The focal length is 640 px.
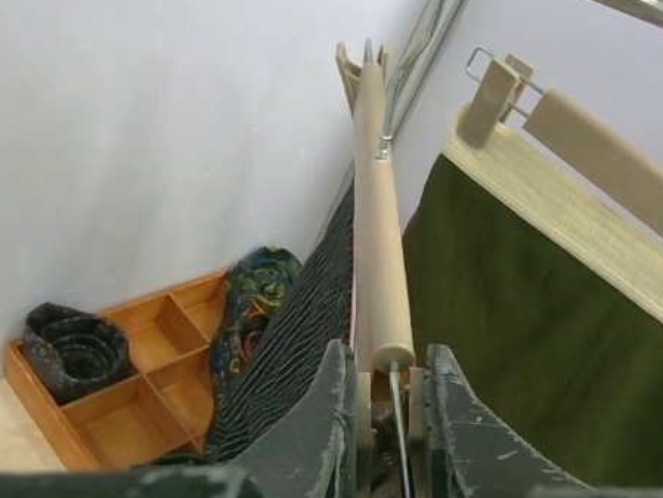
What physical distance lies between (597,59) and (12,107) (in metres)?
0.520

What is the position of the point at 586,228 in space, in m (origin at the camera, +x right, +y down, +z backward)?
(0.144, -0.012, -0.347)

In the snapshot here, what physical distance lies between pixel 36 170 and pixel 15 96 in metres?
0.070

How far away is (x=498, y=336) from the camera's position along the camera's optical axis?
37.2 cm

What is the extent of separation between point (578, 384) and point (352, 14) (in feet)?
1.488

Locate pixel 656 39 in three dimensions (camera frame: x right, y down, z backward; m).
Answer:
(0.309, -0.200, -0.583)

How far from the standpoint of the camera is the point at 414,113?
78.2cm

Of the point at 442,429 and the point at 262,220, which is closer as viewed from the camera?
the point at 442,429

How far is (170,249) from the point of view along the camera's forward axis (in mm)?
708

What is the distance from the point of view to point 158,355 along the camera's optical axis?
720mm

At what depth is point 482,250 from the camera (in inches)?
14.64

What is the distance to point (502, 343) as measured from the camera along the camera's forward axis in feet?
1.220

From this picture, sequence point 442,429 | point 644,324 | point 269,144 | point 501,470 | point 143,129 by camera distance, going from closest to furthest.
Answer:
point 501,470
point 442,429
point 644,324
point 143,129
point 269,144

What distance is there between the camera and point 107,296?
2.245 ft

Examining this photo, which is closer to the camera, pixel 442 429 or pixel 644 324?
pixel 442 429

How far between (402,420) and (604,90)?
597 millimetres

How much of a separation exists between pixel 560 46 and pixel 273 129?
0.312 metres

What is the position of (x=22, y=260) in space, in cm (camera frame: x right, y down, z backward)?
(-26.4, 1.1, -57.9)

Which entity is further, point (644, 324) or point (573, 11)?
point (573, 11)

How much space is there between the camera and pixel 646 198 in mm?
331

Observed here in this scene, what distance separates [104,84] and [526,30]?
0.423 metres

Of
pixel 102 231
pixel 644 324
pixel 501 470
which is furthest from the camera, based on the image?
pixel 102 231

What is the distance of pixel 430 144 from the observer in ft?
2.557
